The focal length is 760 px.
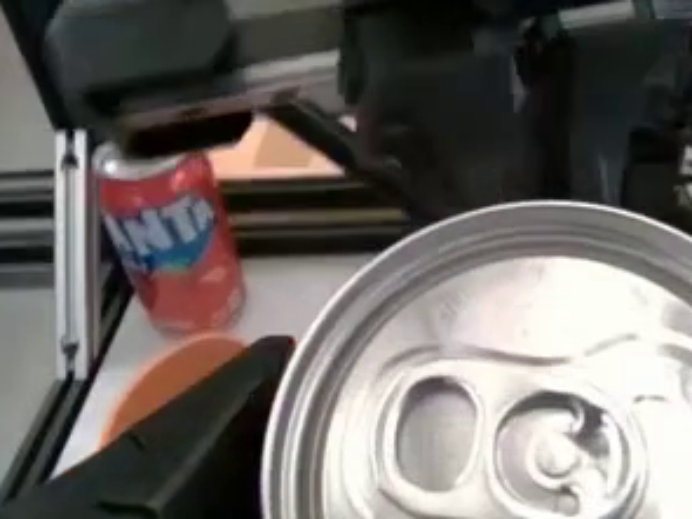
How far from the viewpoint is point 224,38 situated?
151 mm

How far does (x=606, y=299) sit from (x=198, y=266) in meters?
0.43

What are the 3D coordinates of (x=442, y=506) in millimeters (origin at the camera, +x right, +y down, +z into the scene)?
(9, 24, 72)

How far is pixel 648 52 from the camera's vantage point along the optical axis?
0.495ft

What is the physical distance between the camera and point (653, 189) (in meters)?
0.49

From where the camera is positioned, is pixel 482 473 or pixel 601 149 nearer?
pixel 482 473

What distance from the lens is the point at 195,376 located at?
357 mm

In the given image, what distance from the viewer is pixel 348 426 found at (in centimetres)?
7.8

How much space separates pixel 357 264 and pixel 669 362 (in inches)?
18.80

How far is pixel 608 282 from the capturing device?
7.6 cm

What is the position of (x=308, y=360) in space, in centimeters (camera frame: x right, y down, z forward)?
(-0.3, 1.0, 8.0)

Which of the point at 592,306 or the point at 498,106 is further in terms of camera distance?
the point at 498,106

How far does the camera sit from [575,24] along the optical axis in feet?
0.49

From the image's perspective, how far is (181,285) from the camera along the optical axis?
49.4 centimetres

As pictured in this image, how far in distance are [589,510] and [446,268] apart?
28 millimetres

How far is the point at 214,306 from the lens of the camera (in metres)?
0.51

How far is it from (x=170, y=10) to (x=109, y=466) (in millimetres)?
100

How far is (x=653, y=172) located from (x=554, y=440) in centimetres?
45.7

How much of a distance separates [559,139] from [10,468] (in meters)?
0.40

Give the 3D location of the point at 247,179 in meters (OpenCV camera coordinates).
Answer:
(-0.076, -0.065, 0.641)

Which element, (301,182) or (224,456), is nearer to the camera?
(224,456)

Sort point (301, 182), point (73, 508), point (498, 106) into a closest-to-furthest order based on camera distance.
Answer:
point (73, 508) < point (498, 106) < point (301, 182)

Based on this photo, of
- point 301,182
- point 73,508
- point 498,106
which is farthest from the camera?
point 301,182
